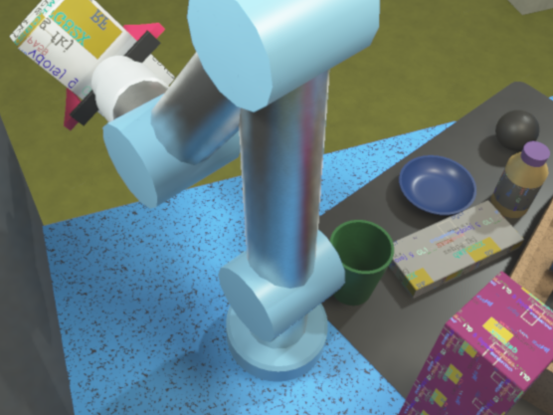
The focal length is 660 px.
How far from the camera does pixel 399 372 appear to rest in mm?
735

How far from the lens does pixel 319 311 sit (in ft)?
2.418

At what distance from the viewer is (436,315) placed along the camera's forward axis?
30.68 inches

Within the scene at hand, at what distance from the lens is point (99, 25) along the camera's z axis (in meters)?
0.704

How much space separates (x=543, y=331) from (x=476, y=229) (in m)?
0.311

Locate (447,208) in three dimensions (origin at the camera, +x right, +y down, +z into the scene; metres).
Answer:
(0.221, 0.001, 0.869)

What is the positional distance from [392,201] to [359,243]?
13.2 centimetres

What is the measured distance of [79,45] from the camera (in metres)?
0.703

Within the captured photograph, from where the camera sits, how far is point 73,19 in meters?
0.685

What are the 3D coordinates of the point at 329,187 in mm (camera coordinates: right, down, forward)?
(71, -27, 889)

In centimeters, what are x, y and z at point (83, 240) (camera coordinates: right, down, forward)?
(-24.4, 4.1, 81.9)

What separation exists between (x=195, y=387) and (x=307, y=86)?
40.6cm

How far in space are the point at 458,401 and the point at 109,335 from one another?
0.381 m

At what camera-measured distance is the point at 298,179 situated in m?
0.501

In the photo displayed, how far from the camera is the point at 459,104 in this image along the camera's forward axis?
2.219 meters

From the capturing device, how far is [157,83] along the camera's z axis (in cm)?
62.4
